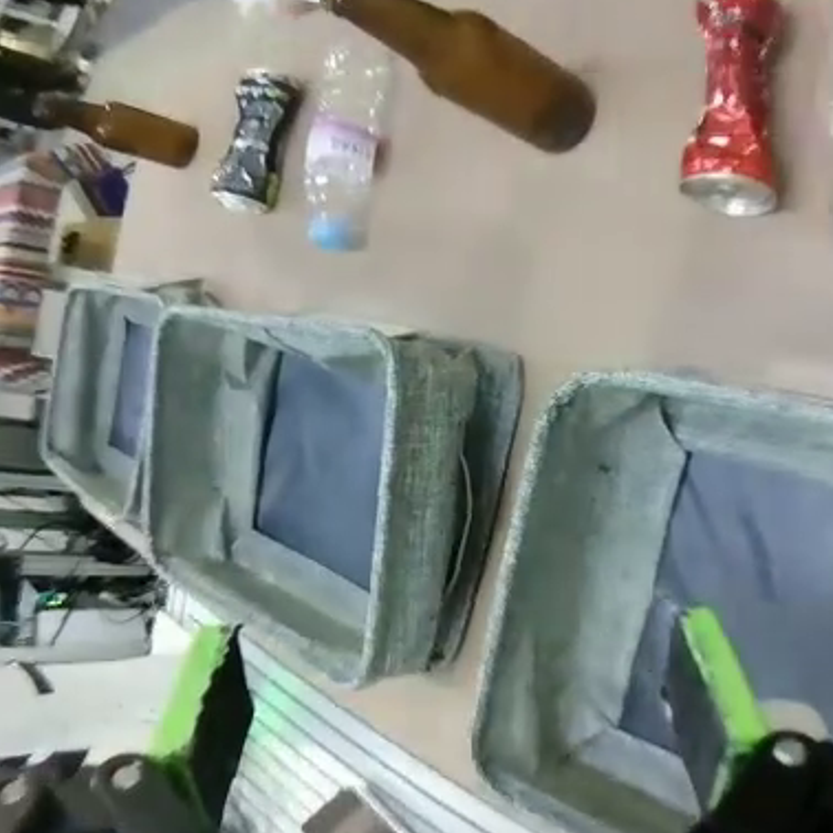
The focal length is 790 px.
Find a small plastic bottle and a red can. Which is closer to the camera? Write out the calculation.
Small plastic bottle: pixel (355, 91), depth ~ 61.8 cm
Red can: pixel (728, 159), depth ~ 36.5 cm
Depths: 36.5 < 61.8
Closer to the camera: red can
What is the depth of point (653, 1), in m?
0.456
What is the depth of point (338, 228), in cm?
60.6
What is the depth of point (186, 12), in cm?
316.2
